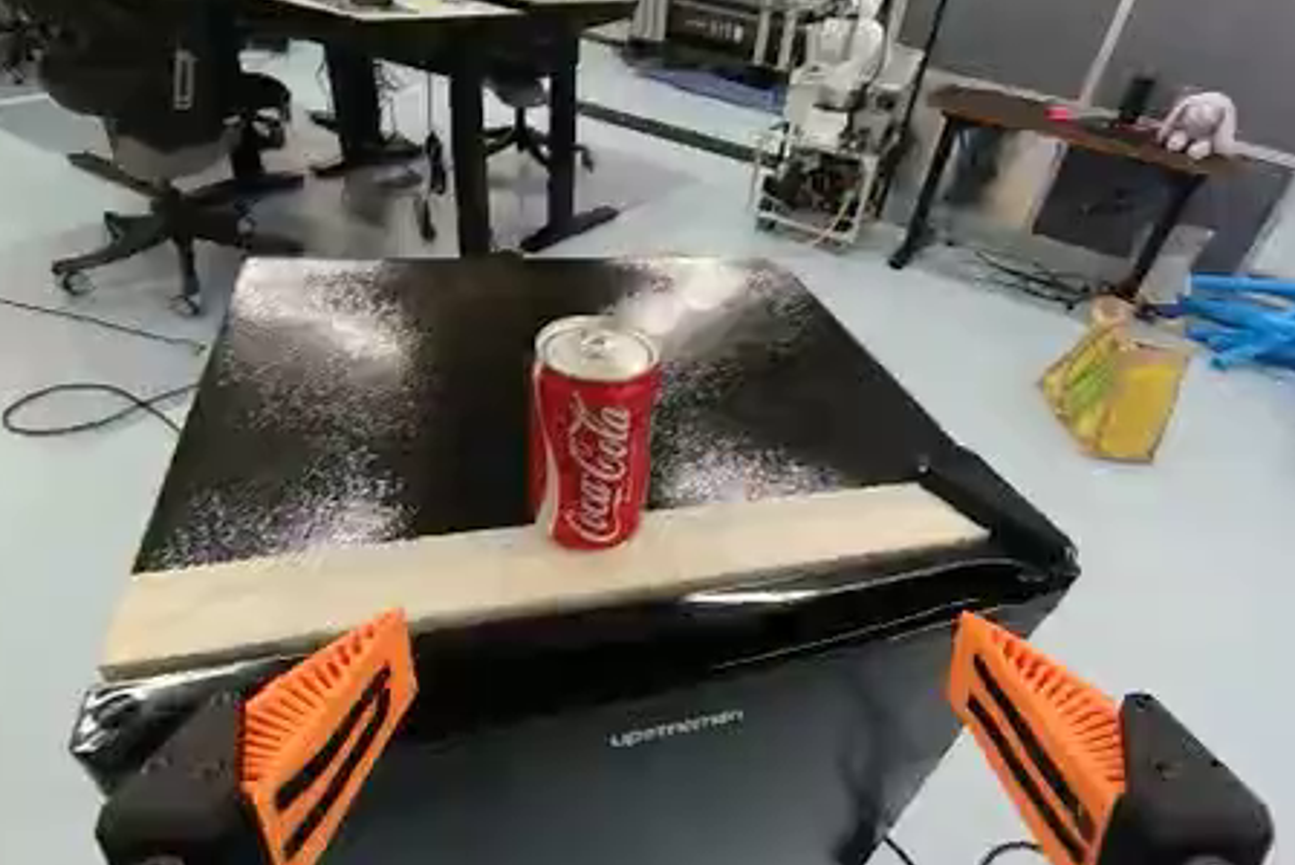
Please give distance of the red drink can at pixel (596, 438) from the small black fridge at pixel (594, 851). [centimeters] 27.5 cm
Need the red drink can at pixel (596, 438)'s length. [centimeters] 11.2 cm
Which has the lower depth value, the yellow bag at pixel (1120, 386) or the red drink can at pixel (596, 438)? the red drink can
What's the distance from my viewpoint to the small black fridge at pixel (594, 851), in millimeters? 426 mm
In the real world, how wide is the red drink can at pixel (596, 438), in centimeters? 5.4 cm
